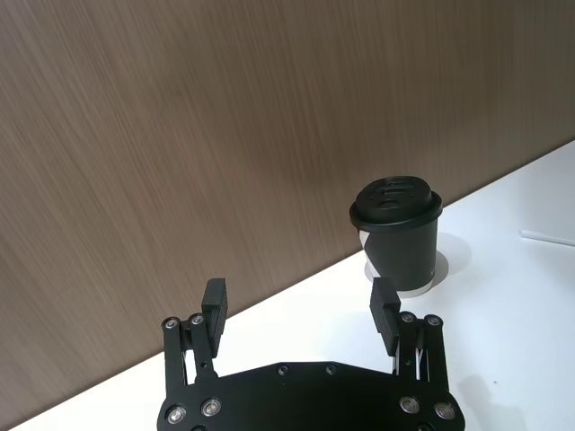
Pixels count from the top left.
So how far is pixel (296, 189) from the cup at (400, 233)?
The direct distance between pixel (296, 189) and the cup at (400, 233) works out to 5.3 inches.
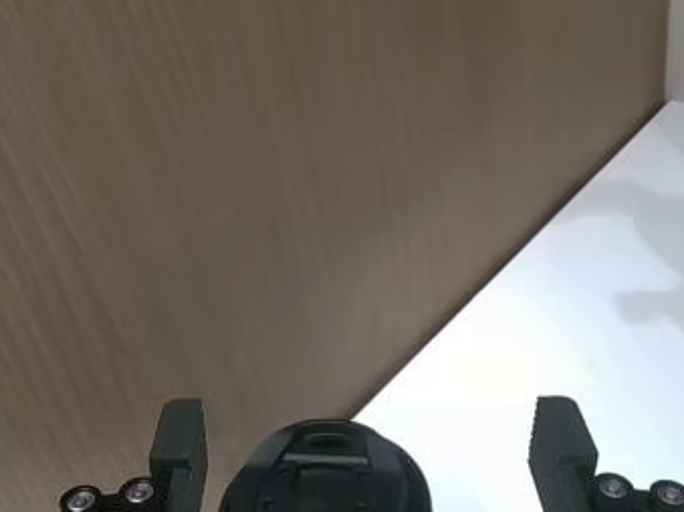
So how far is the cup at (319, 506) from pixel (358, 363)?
The direct distance between the cup at (319, 506) and pixel (358, 363) works out to 7.2 inches.
